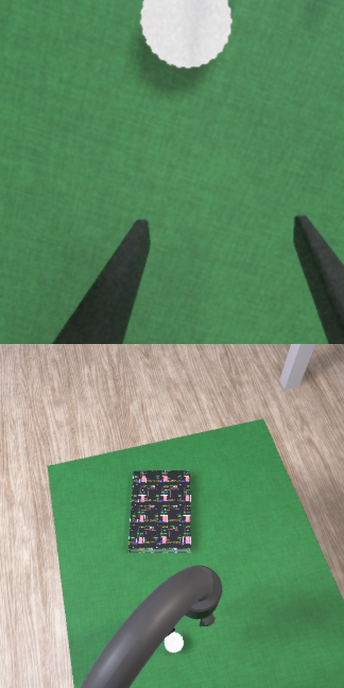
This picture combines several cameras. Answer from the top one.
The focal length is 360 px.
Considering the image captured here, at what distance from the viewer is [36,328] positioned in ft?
0.969

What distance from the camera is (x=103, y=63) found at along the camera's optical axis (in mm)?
208

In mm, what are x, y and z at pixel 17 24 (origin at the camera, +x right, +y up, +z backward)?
(-84, 82, -205)

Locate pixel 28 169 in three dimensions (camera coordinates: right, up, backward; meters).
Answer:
(-0.089, 0.002, -0.241)

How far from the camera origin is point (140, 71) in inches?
8.15

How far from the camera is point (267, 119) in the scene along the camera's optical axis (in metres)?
0.209

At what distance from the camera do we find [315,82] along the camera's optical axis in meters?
0.197

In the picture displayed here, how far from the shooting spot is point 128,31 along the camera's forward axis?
199mm

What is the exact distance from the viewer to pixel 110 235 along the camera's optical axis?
25.4 cm

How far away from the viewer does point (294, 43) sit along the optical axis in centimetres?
19.0

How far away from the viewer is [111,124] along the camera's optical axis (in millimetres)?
222
